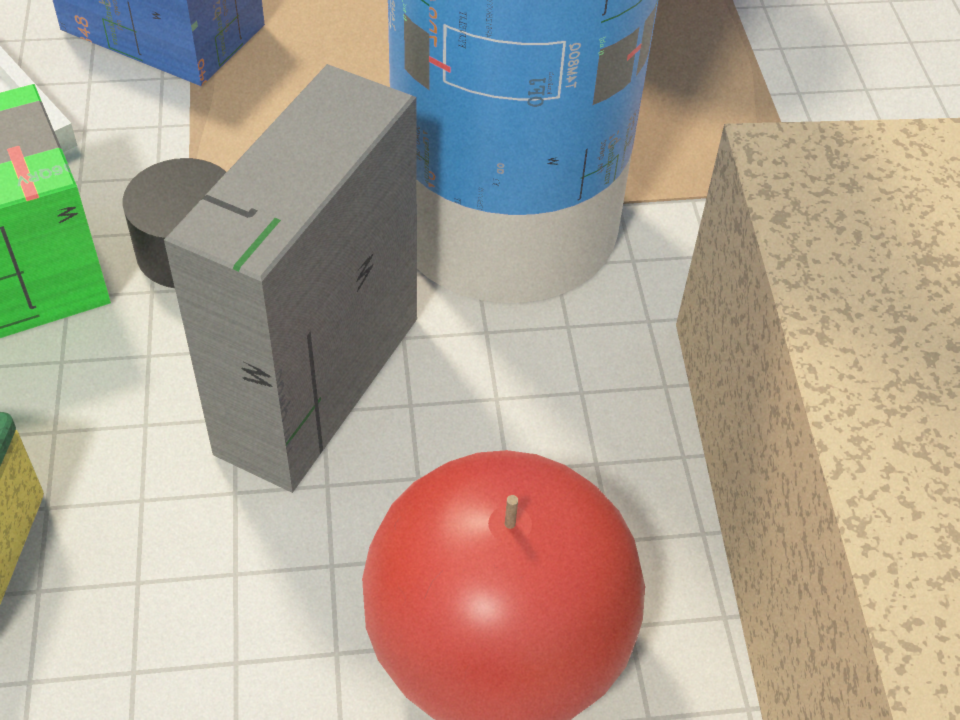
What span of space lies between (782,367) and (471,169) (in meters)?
0.115

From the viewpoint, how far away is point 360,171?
12.78 inches

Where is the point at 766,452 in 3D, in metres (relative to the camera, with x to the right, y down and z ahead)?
(0.070, 0.023, 0.319)

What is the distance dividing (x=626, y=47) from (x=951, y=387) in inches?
4.95

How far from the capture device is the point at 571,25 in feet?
1.088

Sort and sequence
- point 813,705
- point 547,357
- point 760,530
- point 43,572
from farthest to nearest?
1. point 547,357
2. point 43,572
3. point 760,530
4. point 813,705

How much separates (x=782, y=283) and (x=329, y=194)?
0.111m

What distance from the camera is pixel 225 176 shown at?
31.7cm

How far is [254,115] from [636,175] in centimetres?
13.8

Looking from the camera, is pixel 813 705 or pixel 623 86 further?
pixel 623 86

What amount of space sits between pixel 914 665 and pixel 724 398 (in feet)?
0.386

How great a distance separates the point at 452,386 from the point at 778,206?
118mm

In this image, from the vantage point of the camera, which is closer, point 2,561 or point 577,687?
point 577,687

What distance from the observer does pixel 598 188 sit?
1.273ft

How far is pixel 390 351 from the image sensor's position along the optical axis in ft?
1.307

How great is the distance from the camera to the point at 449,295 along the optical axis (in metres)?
0.418

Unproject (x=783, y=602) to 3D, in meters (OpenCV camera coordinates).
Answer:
(0.072, 0.058, 0.310)

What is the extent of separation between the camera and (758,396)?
324mm

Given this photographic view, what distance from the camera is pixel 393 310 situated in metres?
0.387

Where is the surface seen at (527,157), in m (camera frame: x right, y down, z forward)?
(0.013, -0.057, 0.366)

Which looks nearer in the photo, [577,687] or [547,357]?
[577,687]

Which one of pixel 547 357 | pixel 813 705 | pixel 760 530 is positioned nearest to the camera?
pixel 813 705

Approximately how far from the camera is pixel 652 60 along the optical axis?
492 mm
